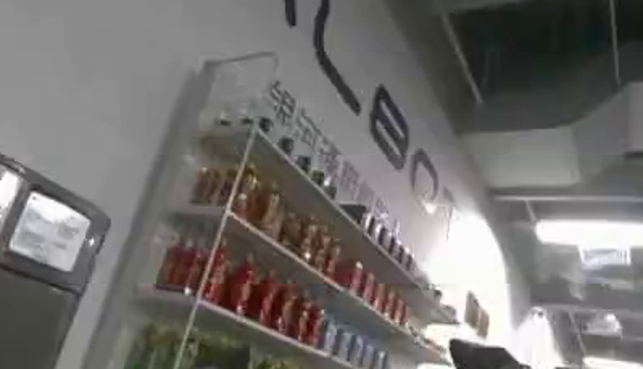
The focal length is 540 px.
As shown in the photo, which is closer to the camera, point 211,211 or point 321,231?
point 211,211

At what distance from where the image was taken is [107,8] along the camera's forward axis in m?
2.04

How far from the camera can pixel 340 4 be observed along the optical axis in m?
3.40

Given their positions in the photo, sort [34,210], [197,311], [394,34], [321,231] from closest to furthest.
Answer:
[34,210] → [197,311] → [321,231] → [394,34]

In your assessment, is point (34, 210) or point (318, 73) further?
point (318, 73)

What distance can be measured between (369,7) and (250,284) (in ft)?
7.63

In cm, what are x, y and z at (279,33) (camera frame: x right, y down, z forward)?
(-21.9, -79.0, 288.9)

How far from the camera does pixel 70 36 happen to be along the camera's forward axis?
1907 millimetres

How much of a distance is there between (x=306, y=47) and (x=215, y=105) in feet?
3.15

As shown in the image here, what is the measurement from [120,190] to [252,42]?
1.07 meters

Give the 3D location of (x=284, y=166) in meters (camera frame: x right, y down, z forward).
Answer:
(-0.152, -0.069, 2.224)

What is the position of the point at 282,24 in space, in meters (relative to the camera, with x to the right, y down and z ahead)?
(-0.203, -0.837, 2.907)

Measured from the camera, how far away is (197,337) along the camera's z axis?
76.50 inches

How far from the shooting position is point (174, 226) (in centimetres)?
209.7

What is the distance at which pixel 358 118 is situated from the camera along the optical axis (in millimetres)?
3531

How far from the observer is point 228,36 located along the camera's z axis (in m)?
2.56

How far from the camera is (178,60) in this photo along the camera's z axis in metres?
2.30

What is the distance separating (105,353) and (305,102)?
1728 mm

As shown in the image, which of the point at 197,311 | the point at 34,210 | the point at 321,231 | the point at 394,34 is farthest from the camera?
the point at 394,34

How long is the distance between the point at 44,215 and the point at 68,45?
1380 millimetres

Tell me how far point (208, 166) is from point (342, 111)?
1342 millimetres

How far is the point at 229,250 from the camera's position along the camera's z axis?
2139 millimetres

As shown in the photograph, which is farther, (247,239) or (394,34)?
(394,34)
